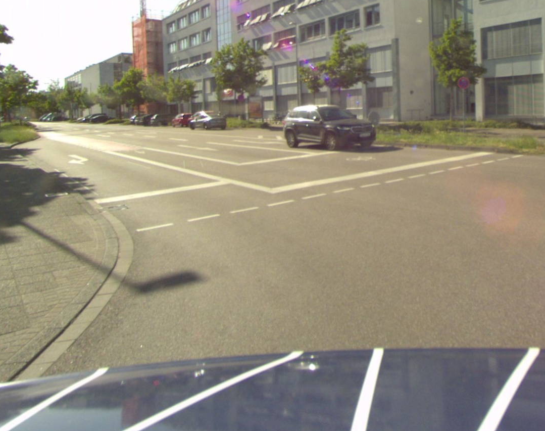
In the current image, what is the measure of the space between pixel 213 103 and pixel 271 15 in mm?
22487

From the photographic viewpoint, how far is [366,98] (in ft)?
130

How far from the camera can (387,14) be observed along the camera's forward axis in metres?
35.4

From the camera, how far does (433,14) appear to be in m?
36.3

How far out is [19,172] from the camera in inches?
642

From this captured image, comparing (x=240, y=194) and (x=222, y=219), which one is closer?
(x=222, y=219)

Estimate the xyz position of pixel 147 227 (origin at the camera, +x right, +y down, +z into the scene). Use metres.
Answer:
(-1.88, 0.13, 8.26)

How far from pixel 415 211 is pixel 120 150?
1958 cm

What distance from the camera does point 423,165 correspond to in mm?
12179

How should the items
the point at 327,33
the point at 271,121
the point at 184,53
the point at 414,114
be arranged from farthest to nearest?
the point at 184,53, the point at 271,121, the point at 327,33, the point at 414,114

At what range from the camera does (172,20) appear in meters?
80.8

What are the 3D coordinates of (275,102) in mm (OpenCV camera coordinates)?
(489, -13275, 54575)

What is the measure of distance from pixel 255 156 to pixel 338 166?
4.73 m

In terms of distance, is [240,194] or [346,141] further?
[346,141]

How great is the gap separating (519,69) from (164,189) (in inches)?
963

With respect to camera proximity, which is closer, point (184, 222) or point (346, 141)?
point (184, 222)

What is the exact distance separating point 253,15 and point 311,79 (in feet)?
69.5

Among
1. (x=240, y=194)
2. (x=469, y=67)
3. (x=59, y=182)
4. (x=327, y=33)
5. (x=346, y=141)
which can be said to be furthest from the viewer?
(x=327, y=33)

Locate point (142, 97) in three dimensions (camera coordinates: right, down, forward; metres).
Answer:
(-17.93, -17.06, 69.95)

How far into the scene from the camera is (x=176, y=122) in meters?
53.9

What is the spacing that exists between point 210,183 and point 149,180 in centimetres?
230

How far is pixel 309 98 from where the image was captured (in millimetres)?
48201

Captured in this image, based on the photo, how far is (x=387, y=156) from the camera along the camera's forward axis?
47.8 feet
